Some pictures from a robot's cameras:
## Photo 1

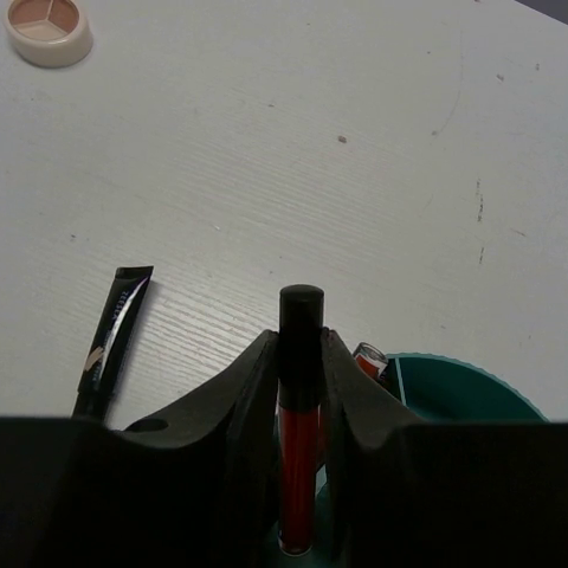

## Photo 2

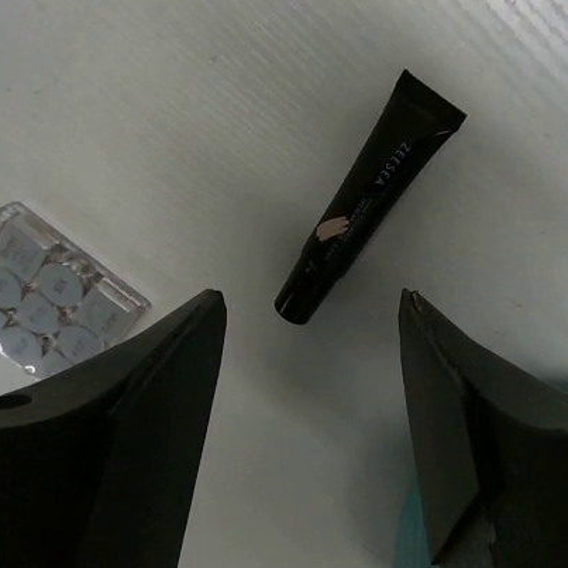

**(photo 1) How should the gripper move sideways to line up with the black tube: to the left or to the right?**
Left.

